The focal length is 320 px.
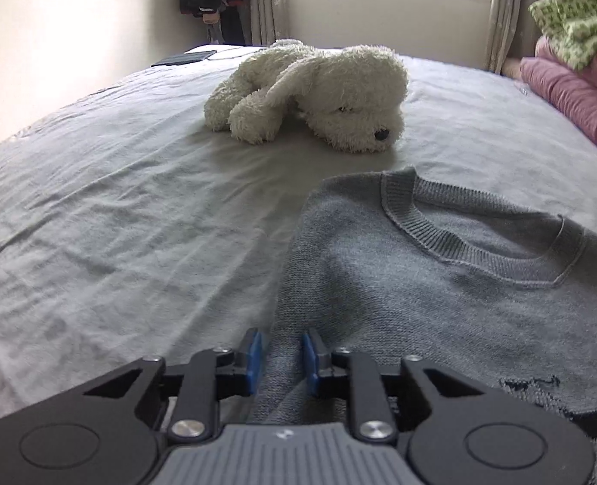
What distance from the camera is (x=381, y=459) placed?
0.047 metres

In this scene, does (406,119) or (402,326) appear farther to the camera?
(406,119)

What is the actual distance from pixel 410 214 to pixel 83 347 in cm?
24.2

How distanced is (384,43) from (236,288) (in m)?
2.230

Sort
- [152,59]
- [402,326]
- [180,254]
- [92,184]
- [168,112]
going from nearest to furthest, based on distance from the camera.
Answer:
1. [402,326]
2. [180,254]
3. [92,184]
4. [168,112]
5. [152,59]

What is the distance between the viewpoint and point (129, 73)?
1546mm

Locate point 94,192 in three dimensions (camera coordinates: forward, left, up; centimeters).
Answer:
(28.7, 21.4, 5.6)

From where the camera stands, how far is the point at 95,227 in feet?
0.788

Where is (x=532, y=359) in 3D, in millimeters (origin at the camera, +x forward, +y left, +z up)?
(136, -133, -63)

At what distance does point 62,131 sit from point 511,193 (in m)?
0.801

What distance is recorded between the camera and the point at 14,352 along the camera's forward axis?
139 mm

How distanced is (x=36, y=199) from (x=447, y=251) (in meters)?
0.437

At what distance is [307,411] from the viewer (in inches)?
4.45

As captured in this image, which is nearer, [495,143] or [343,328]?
[343,328]

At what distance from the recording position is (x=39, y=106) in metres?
1.064

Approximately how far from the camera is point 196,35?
1.929 meters

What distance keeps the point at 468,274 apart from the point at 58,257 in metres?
0.309

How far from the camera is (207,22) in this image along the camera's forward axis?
1.791 meters

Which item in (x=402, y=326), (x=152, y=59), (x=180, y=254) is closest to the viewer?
(x=402, y=326)

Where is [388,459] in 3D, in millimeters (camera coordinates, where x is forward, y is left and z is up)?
(47, -17, -39)

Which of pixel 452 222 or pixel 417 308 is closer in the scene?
pixel 417 308

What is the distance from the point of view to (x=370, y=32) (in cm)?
180.3

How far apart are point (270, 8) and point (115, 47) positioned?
1.066 metres
